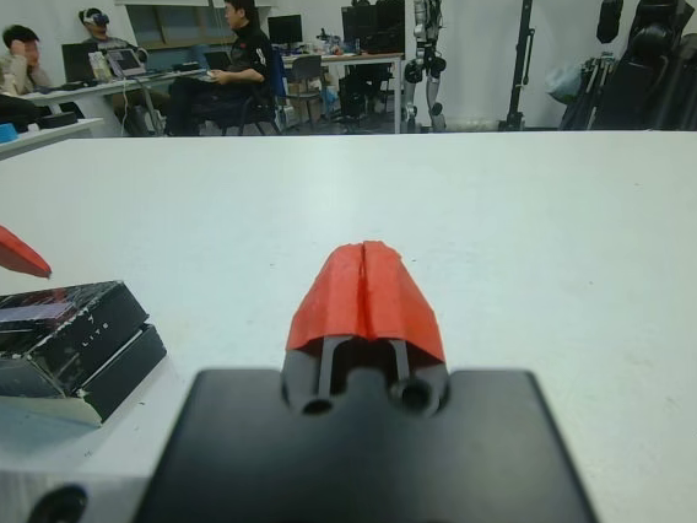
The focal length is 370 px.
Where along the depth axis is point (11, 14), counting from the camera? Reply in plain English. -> 2.28 m or so.
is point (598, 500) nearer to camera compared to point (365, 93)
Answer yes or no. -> Yes.
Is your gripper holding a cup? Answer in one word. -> No
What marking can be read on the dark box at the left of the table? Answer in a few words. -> The word "LITE"
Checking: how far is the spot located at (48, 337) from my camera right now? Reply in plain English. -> The spot located at (48, 337) sits about 0.15 m away.
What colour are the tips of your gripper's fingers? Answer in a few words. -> Orange-red
